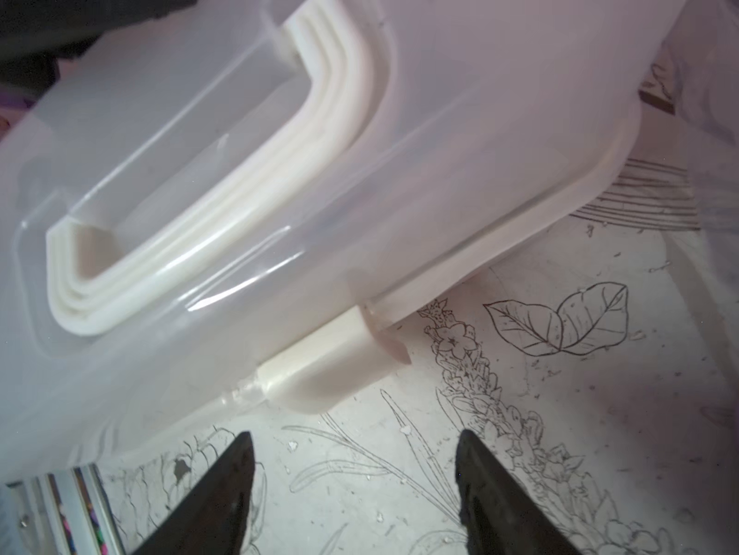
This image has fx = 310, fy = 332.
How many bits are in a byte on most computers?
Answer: Eight.
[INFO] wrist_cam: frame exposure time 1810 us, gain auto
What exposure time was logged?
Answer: 1810 us
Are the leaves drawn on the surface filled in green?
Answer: No, just dark outlines.
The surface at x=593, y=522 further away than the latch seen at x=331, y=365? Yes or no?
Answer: yes
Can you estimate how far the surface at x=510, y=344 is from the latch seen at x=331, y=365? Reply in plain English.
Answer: As the crow flies, the latch seen at x=331, y=365 to the surface at x=510, y=344 is 0.108 meters.
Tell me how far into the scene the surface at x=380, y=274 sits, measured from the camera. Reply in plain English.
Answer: The camera's distance to the surface at x=380, y=274 comes out to 0.101 meters.
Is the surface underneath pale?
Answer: Yes, it's whitish.
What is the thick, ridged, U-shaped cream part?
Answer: A carrying handle.
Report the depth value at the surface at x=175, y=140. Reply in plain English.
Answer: The camera sees the surface at x=175, y=140 at a depth of 0.091 meters.
